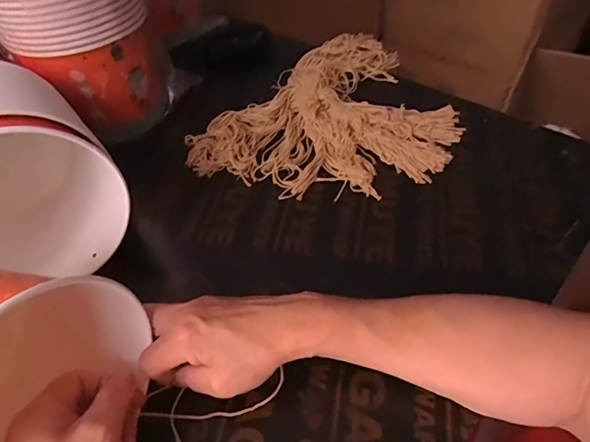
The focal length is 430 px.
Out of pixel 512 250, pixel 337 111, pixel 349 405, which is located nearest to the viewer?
pixel 349 405

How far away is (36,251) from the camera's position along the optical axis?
0.423m

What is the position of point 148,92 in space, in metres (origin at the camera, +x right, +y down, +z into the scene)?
(-0.184, -0.161, 0.544)

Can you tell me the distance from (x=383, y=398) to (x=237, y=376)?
0.122 m

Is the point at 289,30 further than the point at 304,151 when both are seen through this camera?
Yes

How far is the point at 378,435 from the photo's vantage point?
314mm

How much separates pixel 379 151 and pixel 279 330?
28.6 centimetres

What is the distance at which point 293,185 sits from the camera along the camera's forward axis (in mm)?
486

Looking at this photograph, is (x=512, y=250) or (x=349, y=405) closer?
(x=349, y=405)

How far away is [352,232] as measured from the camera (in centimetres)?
45.1

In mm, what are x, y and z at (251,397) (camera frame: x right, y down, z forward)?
(-33, 137, 337)

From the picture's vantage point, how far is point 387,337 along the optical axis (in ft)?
0.982

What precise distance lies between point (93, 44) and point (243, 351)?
0.389m

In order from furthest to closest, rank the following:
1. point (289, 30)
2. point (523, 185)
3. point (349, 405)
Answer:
1. point (289, 30)
2. point (523, 185)
3. point (349, 405)

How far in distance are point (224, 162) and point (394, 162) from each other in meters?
0.201

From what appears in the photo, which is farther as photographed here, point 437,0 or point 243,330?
point 437,0

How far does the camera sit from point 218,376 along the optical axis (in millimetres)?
300

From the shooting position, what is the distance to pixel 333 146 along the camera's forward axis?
1.734ft

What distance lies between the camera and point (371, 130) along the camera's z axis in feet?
1.736

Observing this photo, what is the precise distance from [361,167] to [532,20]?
0.783m

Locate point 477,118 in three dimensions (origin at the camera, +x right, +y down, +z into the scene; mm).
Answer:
(219, -123, 519)

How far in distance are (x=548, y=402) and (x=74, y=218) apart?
43.7cm

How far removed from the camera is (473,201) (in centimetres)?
46.4
